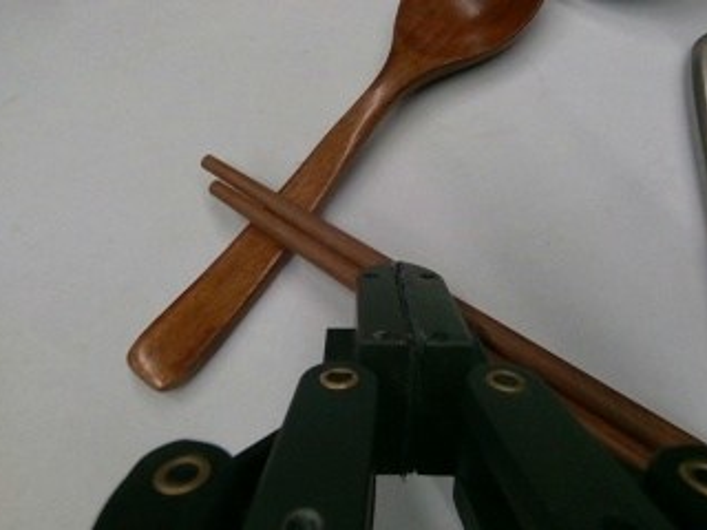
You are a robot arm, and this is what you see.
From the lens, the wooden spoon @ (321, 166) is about 13.0cm away.
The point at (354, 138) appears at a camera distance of 13.2cm.
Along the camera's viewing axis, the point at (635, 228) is 12.3cm out.
